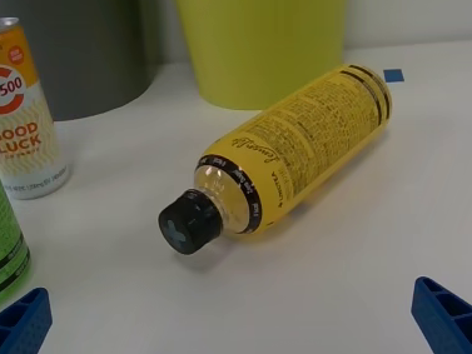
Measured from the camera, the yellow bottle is 12 inches away.
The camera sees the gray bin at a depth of 18 inches.
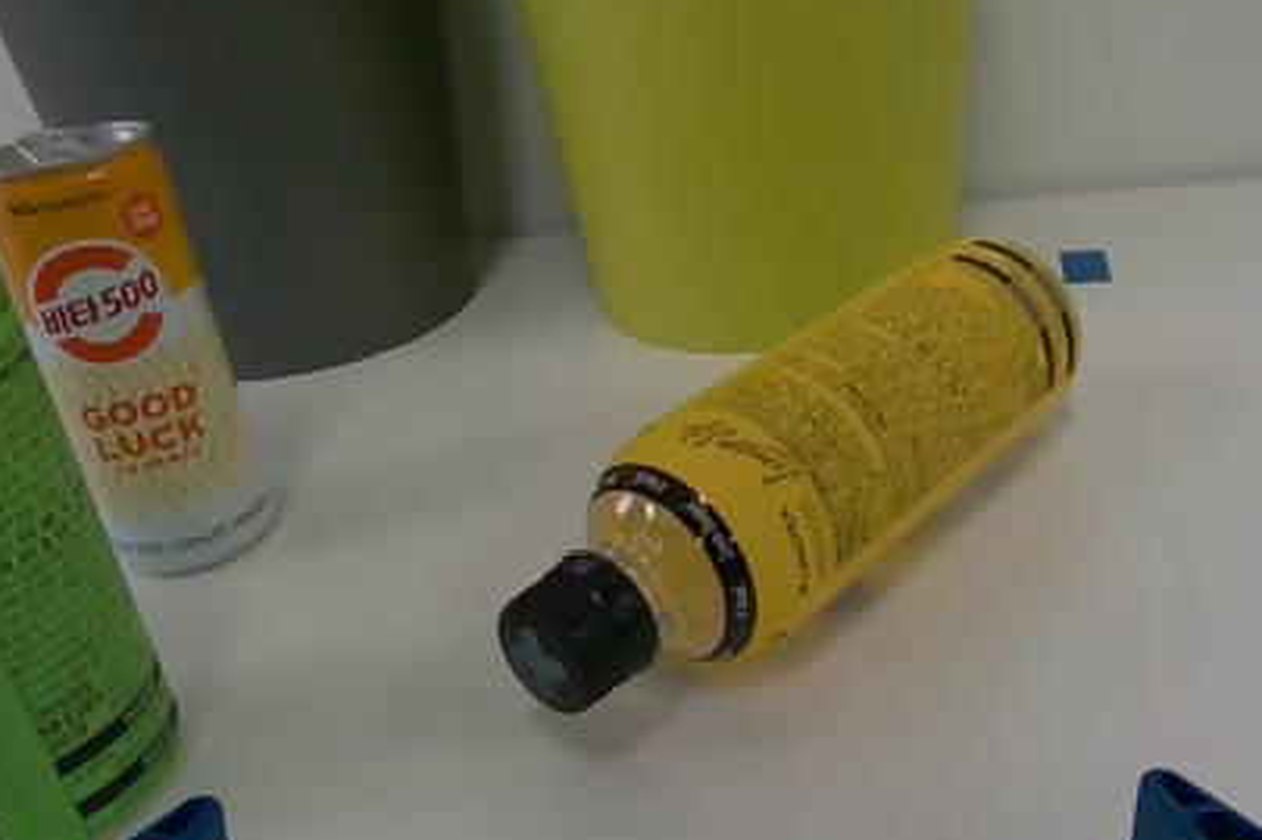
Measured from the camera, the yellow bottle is 12 inches away.
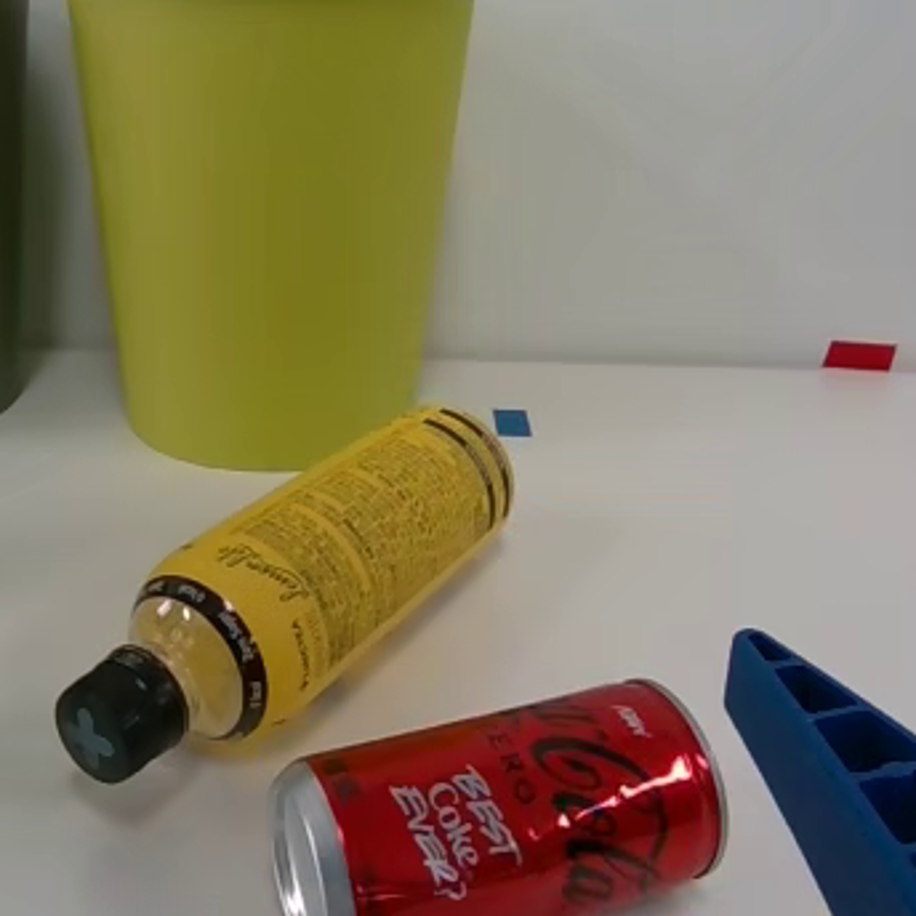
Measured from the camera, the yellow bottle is 13 inches away.
